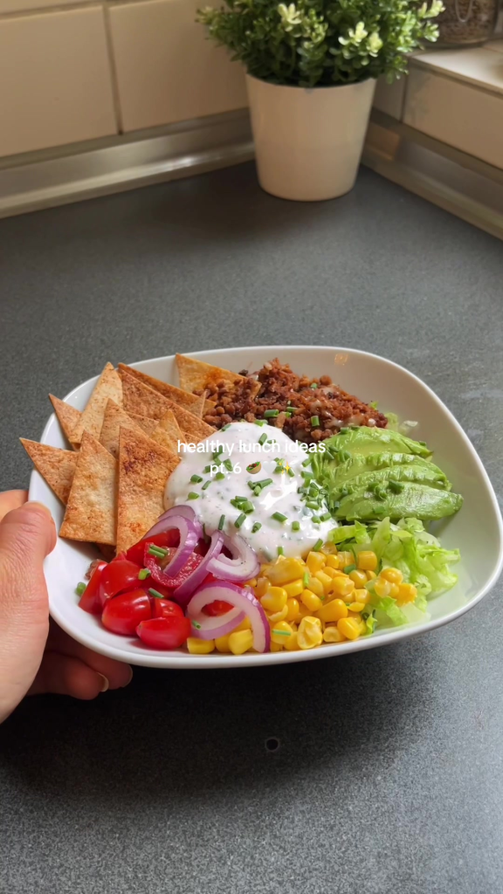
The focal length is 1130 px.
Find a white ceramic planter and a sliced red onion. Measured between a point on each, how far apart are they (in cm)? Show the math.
White ceramic planter: at (309, 137), depth ~ 93.7 cm
Sliced red onion: at (238, 602), depth ~ 52.9 cm
Gap in the image plane ~ 33.5 cm
Depth gap = 93.7 - 52.9 = 40.8 cm
Straight-line distance = sqrt(gap in the image plane**2 + depth gap**2) = sqrt(33.5**2 + 40.8**2) = 52.8 cm
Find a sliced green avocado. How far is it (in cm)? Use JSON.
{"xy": [400, 505], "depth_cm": 58.7}
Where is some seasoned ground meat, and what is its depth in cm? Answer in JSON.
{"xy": [292, 404], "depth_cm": 65.8}
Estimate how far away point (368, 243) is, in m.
0.963
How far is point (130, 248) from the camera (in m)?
0.962
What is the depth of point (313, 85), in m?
0.909
